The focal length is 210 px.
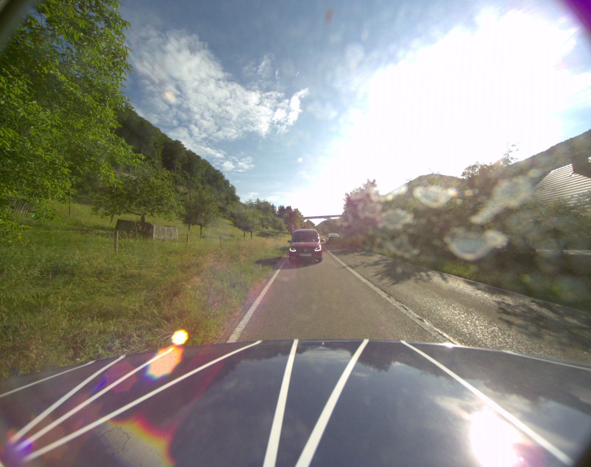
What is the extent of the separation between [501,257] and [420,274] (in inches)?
122

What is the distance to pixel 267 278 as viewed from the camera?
8.00 metres

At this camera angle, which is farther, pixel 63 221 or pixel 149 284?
pixel 63 221

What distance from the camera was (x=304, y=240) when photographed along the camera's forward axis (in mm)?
13347

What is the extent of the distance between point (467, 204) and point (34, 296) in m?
21.0

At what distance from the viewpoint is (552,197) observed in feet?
58.0

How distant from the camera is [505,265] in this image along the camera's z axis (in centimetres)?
803

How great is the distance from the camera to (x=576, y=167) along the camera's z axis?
1736 cm

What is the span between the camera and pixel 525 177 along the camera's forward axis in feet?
41.4

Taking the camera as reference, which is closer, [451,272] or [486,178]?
[451,272]

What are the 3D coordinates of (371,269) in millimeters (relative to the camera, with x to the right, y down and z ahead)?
(3222, 1452, 8996)

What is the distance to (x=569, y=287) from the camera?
5.88 m

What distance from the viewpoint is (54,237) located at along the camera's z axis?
7361 mm

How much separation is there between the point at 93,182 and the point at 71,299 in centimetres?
330

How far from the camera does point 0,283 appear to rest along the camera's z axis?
3560mm

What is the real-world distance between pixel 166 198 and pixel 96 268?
374 inches

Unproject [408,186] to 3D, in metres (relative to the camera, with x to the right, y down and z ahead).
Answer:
(10.56, -4.61, 19.60)

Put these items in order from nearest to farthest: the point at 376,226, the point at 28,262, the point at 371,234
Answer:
the point at 28,262 → the point at 371,234 → the point at 376,226

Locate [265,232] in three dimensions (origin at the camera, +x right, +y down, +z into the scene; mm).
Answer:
(-8815, -974, 58364)

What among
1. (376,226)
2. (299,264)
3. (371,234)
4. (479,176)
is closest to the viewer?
(299,264)

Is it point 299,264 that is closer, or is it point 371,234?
point 299,264

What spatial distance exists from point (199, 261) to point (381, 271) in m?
7.18

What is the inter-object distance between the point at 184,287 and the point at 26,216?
156 inches
